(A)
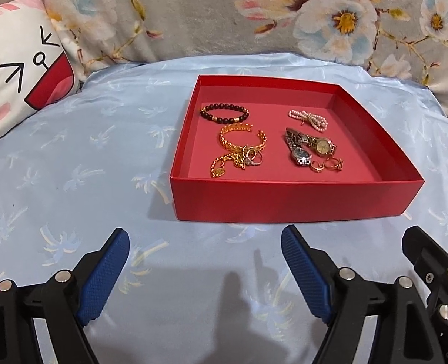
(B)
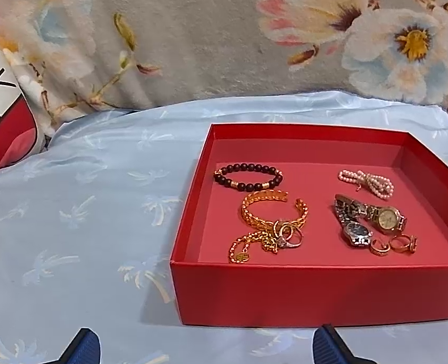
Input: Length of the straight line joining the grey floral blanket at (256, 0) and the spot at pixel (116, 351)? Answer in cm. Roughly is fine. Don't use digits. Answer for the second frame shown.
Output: forty-nine centimetres
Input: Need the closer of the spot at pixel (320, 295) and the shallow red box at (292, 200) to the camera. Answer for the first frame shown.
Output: the spot at pixel (320, 295)
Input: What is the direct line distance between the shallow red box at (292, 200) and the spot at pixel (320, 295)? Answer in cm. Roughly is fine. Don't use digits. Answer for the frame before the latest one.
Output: eleven centimetres
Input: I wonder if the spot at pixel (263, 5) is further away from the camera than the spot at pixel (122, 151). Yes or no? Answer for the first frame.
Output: yes
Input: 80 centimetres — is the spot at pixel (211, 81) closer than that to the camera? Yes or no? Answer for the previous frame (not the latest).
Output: yes
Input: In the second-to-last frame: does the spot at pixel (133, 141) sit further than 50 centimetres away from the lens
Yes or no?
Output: no
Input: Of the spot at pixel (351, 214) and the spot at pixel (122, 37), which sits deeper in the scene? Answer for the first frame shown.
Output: the spot at pixel (122, 37)
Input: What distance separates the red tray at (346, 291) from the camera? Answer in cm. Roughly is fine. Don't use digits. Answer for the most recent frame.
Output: sixteen centimetres
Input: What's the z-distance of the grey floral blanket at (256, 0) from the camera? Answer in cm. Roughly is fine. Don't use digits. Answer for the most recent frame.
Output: forty-five centimetres
